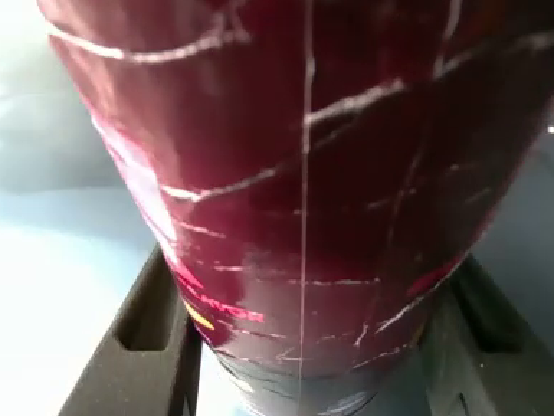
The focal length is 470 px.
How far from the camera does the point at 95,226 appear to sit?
0.228 metres

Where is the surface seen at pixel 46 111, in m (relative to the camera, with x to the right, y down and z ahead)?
(-0.133, -0.055, 0.269)

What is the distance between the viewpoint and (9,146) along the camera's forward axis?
256 mm

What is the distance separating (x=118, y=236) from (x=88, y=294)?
0.101 feet

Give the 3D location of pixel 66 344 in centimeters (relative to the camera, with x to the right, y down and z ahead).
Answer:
(-9.0, 5.9, 19.7)

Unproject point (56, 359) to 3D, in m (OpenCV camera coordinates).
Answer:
(-0.093, 0.064, 0.194)

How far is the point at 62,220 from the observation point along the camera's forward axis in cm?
23.0

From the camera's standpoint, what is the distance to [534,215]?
0.728ft

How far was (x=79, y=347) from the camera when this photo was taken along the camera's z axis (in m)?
0.196

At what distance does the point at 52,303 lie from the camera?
208mm

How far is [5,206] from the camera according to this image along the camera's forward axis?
0.236 meters

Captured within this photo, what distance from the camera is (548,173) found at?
23.1 centimetres

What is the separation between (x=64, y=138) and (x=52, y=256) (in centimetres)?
7.3

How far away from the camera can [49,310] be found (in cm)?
20.6

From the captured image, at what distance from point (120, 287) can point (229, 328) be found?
0.483 feet
